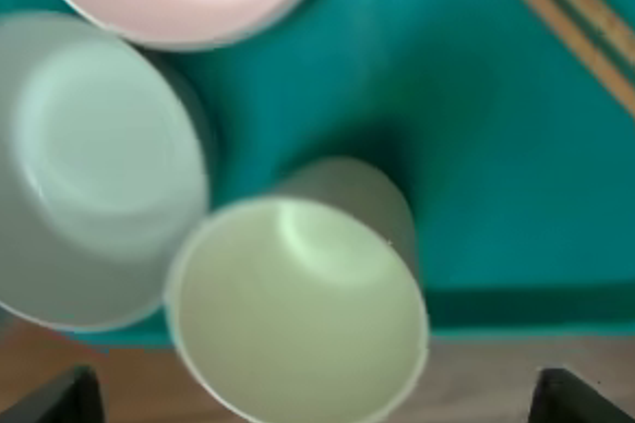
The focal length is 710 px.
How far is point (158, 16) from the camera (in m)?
0.249
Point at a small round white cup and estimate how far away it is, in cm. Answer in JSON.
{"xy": [300, 317], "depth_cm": 24.6}
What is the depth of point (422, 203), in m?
0.279
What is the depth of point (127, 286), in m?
0.282
